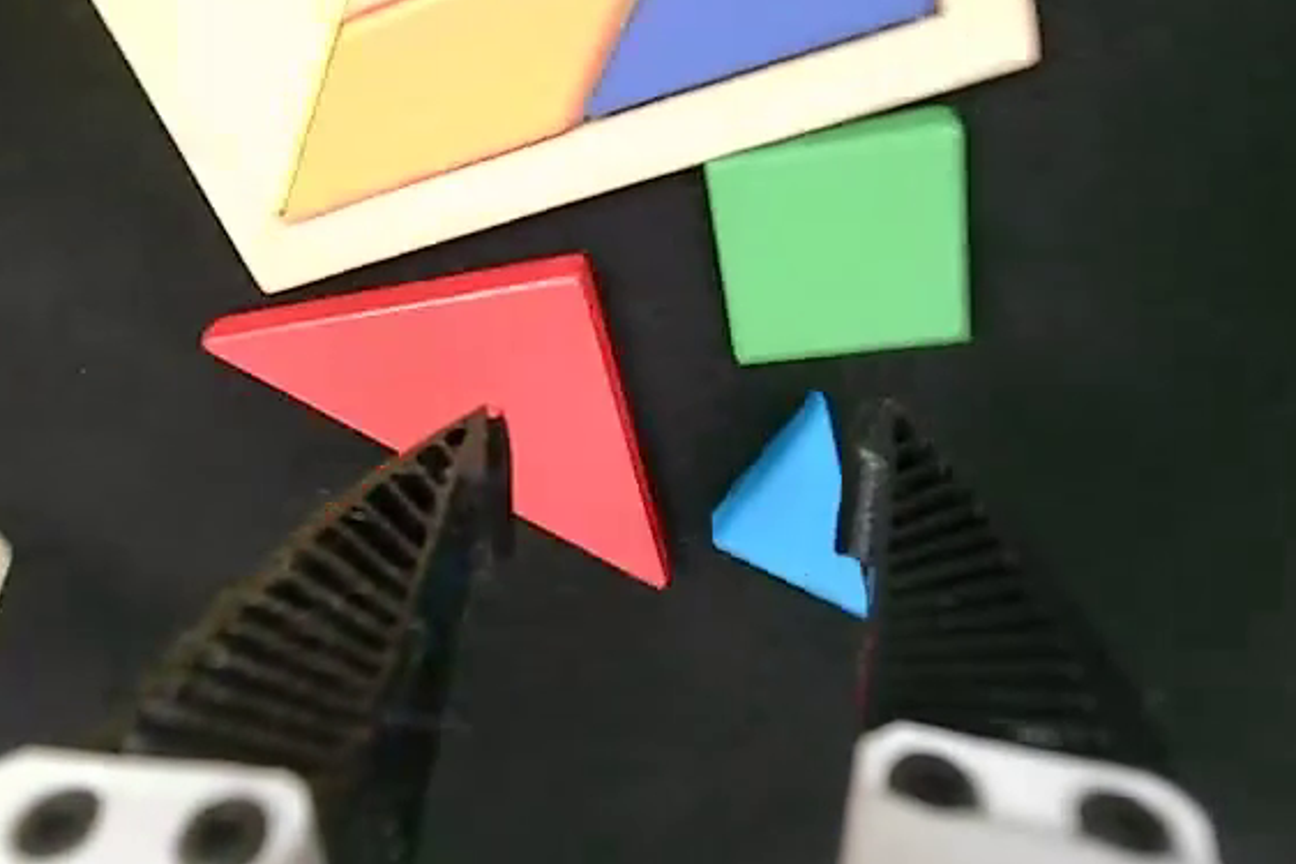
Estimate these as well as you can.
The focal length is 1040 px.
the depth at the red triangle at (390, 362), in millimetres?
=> 184 millimetres
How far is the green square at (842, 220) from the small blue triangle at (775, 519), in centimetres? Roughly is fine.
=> 6 centimetres
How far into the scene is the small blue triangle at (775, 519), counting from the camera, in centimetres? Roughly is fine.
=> 20 centimetres
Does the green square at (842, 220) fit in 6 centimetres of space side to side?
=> yep
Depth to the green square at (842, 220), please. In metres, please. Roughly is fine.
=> 0.17 metres
